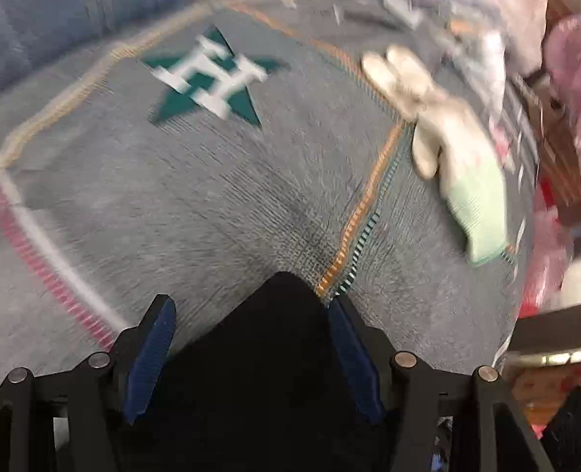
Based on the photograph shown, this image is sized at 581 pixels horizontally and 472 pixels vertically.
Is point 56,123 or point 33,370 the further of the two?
point 56,123

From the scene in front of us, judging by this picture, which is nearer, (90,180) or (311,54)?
(90,180)

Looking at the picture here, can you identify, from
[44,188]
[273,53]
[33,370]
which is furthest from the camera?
[273,53]

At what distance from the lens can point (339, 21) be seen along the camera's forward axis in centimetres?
22.0

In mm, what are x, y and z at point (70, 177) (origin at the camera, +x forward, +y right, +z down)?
(124, -114, -30)

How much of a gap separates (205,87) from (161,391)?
6.75 inches

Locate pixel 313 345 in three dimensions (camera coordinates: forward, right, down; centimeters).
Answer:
(13.8, 1.2, 5.3)

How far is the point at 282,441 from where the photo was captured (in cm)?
11.5

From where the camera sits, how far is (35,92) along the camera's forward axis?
13.6 centimetres

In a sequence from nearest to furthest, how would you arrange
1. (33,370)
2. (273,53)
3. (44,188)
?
(33,370) → (44,188) → (273,53)

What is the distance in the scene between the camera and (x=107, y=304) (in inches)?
4.55

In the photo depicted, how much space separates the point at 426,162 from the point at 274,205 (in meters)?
0.11

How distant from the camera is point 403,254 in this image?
0.16 metres

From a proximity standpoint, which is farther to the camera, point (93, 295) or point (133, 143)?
point (133, 143)

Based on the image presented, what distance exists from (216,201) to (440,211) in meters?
0.14

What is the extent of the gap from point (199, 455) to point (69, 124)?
19.3cm

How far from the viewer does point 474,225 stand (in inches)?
7.32

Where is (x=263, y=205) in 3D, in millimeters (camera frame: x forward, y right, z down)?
(150, -14, -15)

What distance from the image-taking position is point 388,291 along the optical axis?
155 millimetres

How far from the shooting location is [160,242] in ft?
0.43

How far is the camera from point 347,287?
0.15 meters

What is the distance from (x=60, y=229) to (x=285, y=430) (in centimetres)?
14.5

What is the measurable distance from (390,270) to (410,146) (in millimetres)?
90
